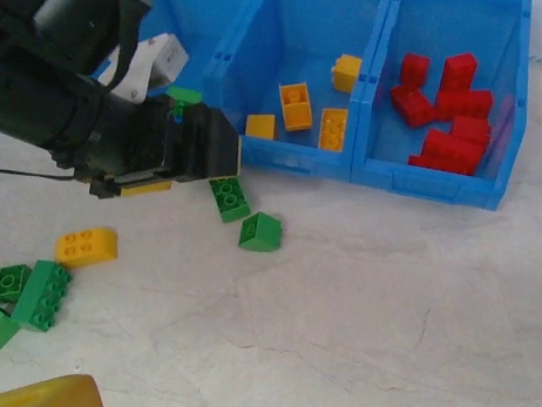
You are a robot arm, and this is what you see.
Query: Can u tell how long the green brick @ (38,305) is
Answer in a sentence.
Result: Measured end to end, the green brick @ (38,305) is approximately 0.064 m.
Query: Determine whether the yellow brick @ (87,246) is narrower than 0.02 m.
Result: No
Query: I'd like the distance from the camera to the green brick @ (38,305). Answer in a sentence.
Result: Looking through the camera, the green brick @ (38,305) is about 0.432 m away.
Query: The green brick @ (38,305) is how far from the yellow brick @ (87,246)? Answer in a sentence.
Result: The real-world distance between the yellow brick @ (87,246) and the green brick @ (38,305) is approximately 0.072 m.
